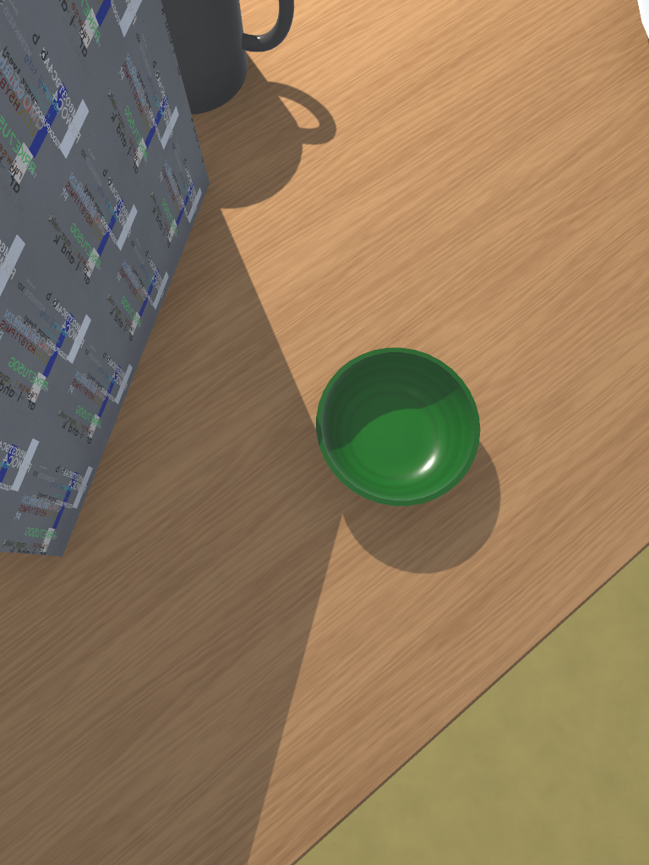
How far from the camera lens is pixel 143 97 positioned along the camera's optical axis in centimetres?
27.0

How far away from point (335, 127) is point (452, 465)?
0.26 m

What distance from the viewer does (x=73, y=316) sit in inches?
10.29

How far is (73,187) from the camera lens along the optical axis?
235mm

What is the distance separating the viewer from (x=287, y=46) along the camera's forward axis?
41.6 centimetres

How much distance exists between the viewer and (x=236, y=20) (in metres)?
0.36

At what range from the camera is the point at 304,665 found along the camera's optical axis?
30.6 centimetres

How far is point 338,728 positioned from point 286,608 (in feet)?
0.23

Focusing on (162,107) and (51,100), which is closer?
(51,100)

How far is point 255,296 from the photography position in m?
0.36

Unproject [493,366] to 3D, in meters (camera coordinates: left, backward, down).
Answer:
(-0.108, -0.354, -0.042)

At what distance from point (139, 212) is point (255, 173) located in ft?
0.40

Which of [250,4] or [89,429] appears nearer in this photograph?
[89,429]

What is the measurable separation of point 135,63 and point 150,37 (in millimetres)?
19

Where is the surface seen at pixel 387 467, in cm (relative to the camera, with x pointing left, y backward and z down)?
(-3.8, -33.1, 2.1)

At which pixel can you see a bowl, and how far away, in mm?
(398, 427), 338 mm

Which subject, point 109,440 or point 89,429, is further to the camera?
point 109,440

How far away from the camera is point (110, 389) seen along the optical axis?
1.050ft
